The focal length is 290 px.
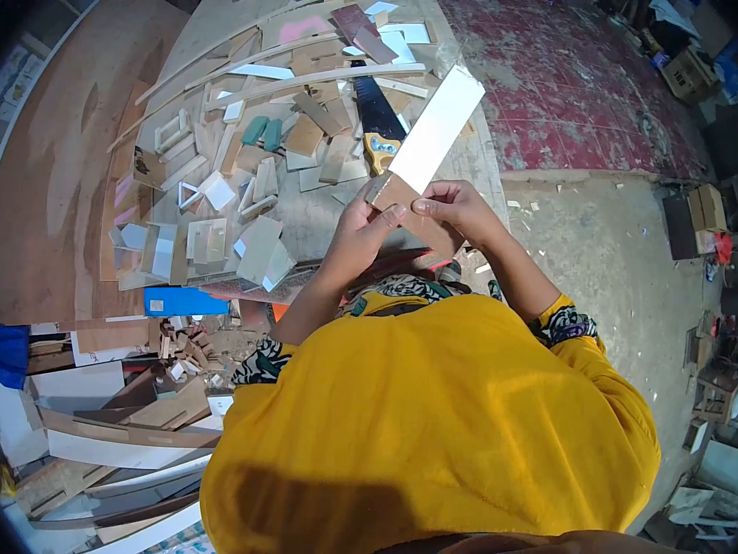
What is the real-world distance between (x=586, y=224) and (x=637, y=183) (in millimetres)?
576

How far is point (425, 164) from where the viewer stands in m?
0.33

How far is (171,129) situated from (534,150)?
5.019 feet

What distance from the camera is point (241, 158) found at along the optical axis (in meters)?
0.62

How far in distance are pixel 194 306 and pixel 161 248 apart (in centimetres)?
71.7

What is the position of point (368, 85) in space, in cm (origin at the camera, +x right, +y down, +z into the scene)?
(-0.6, -48.6, 60.2)

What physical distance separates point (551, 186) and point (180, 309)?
2003 millimetres

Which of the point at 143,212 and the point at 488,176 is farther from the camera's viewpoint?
the point at 143,212

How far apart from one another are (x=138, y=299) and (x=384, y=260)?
3.746ft

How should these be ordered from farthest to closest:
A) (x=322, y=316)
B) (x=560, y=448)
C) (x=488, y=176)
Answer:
(x=488, y=176), (x=322, y=316), (x=560, y=448)

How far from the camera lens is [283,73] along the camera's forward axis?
630 mm

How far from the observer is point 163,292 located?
110.0 centimetres

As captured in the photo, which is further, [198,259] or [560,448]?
[198,259]

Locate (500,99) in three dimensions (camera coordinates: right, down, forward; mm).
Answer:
(684, -954, 1175)

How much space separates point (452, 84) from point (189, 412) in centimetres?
164.0

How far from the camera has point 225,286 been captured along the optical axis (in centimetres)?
70.4

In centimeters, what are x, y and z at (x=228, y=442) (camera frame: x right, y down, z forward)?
(-12.3, 14.2, 19.4)

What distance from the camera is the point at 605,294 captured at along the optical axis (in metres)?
1.19

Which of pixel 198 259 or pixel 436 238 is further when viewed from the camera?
pixel 198 259

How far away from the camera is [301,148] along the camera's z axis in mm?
607

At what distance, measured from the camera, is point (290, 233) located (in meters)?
0.61

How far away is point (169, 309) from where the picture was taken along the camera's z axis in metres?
1.15

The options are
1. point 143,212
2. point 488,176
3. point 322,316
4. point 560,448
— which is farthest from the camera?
point 143,212
